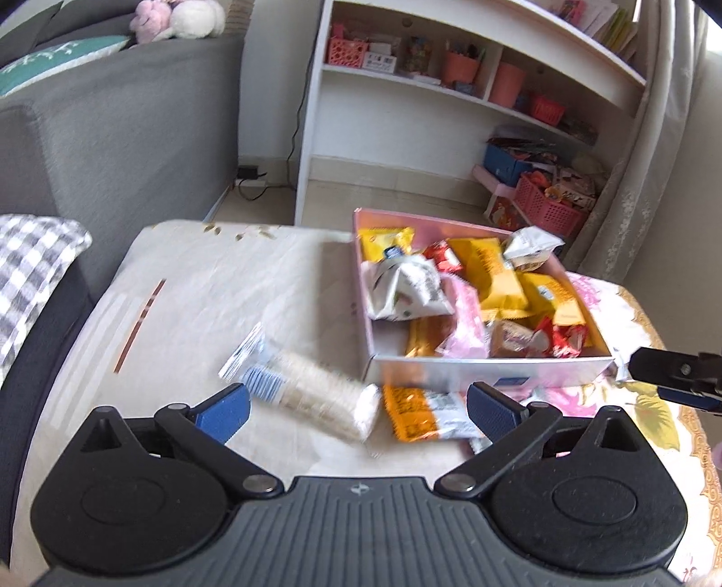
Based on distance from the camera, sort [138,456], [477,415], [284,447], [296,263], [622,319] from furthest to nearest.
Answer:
[622,319] → [296,263] → [284,447] → [477,415] → [138,456]

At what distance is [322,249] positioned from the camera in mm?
362

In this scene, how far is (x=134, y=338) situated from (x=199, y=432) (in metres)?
0.22

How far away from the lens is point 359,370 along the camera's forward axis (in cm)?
26.3

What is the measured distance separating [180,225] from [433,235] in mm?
300

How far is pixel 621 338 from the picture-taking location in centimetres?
35.7

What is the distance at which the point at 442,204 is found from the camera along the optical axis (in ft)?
3.98

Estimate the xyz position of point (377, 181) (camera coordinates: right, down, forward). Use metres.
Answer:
(0.070, -0.467, 1.187)

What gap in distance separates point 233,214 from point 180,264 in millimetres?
669

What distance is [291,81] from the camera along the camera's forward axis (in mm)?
865

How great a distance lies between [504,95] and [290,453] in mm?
1067

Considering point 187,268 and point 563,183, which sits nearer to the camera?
point 187,268

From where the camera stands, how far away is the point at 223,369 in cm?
22.2

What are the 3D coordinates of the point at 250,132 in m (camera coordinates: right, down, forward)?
(-0.357, -0.578, 0.966)

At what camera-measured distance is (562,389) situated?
279mm

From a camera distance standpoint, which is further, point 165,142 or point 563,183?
point 563,183

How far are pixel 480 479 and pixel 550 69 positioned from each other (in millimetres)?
1341

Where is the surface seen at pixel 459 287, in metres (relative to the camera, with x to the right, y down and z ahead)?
(0.092, -0.017, 0.294)

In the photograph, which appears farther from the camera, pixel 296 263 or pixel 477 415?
pixel 296 263

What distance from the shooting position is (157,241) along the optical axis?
327mm

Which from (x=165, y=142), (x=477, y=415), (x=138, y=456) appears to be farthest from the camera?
(x=165, y=142)

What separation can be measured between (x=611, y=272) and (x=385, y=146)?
87.1cm

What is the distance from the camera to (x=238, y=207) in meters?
0.93
